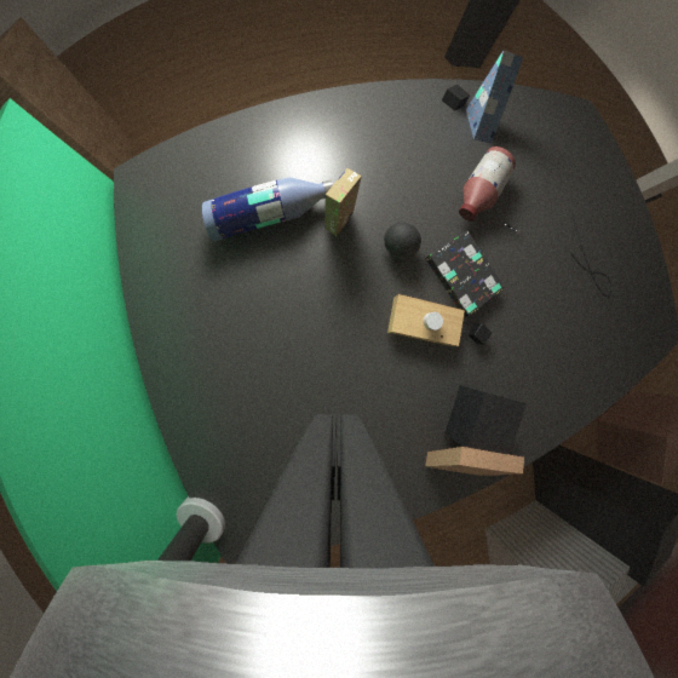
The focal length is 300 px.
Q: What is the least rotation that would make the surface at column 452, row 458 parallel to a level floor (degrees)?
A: 90
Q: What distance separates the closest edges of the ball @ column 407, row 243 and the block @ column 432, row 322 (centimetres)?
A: 5.6
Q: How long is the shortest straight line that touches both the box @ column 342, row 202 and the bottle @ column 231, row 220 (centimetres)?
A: 1.1
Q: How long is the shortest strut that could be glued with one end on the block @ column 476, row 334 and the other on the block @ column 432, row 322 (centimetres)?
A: 2.6
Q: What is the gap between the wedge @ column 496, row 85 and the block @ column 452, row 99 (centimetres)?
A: 1.1
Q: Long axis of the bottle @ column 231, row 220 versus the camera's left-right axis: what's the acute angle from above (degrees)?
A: 14
